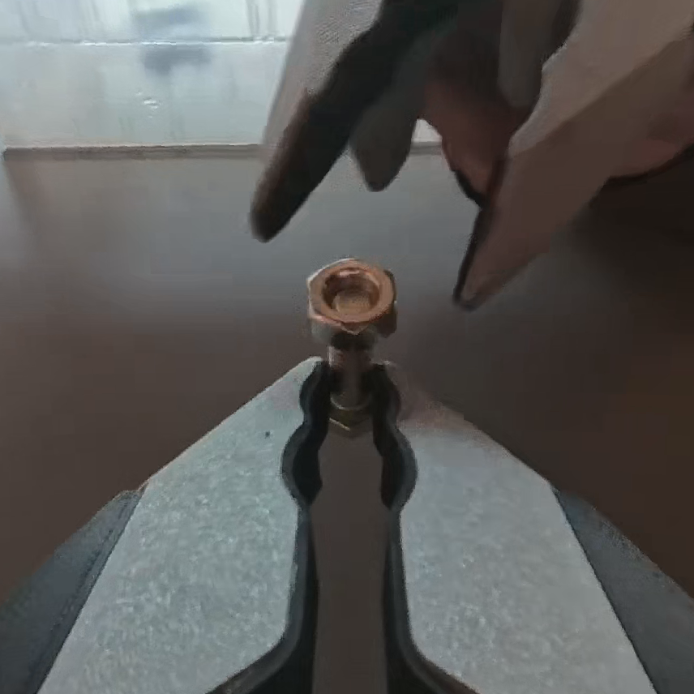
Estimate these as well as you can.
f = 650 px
1. From the camera, how far is the surface at <531, 431>?
a: 0.42m b: 0.12m c: 0.22m d: 0.06m
c
2. Under 0.06m from the camera, the surface at <176, 580>?
a: No b: Yes
a
3. When you look at this picture and think about how far things are from the camera, which would you say is nearer, the surface at <469, 162> or the surface at <236, 352>?
a: the surface at <236, 352> b: the surface at <469, 162>
b
4. How far off is the surface at <312, 34> from whoever took this picture?
a: 0.14m b: 0.64m c: 0.30m d: 1.39m
a
5. Which is nearer to us in this shot, the surface at <62, 383> or the surface at <132, 192>?
a: the surface at <132, 192> b: the surface at <62, 383>
b
